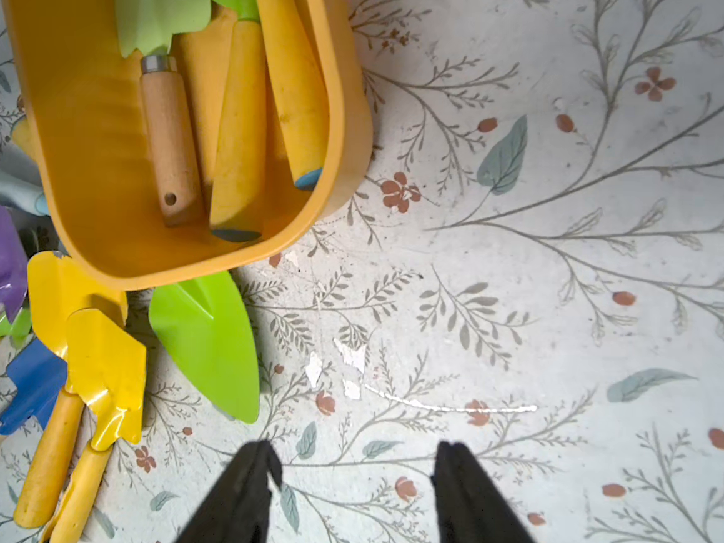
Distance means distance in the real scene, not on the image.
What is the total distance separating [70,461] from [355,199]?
1.011 ft

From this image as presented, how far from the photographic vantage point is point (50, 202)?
20.3 centimetres

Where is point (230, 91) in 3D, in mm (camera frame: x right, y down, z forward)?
(-66, -84, 202)

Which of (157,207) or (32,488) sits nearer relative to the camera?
(157,207)

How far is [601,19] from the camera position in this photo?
0.165 meters

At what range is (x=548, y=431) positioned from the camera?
201mm

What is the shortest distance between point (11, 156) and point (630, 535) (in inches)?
17.78

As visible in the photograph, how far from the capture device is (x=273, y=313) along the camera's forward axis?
0.247 metres

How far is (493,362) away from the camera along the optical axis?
0.204 meters

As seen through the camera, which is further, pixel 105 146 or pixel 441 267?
pixel 105 146

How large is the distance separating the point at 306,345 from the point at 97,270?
11.0 centimetres

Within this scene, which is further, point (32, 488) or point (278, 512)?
point (32, 488)

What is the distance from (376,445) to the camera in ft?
0.771

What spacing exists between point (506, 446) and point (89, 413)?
300 millimetres

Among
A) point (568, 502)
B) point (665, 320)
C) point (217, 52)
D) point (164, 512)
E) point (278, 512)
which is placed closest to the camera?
point (665, 320)

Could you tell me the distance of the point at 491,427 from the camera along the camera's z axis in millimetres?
210

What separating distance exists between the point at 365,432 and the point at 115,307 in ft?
0.563

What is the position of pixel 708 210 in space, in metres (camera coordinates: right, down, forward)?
(0.136, -0.023, 0.165)

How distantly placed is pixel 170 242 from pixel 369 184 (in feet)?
0.379

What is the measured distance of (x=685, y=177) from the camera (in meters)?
0.165

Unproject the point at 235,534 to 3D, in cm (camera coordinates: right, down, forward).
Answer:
(-2.1, 4.0, 7.4)

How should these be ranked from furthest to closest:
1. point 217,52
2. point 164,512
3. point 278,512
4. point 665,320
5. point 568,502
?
point 164,512
point 278,512
point 217,52
point 568,502
point 665,320

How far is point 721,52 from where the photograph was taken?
0.154 metres
